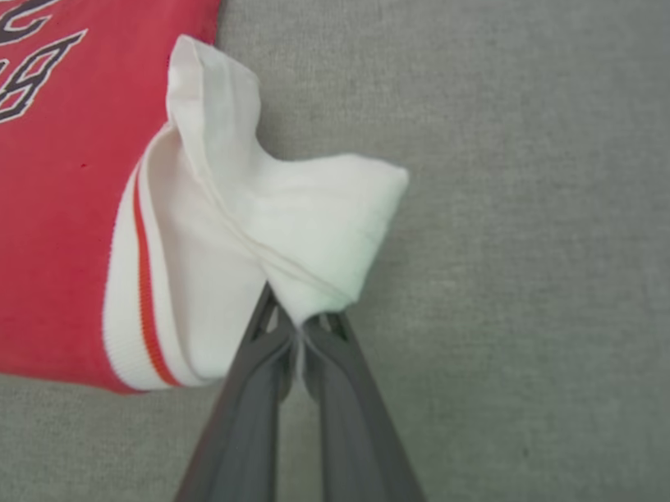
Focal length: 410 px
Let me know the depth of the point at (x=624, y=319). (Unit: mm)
139 mm
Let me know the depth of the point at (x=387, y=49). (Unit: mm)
178 mm
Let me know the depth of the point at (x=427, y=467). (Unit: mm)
131 mm
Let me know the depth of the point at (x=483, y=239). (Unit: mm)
149 mm
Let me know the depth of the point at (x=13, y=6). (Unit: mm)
213 mm
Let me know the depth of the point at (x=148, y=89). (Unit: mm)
169 mm
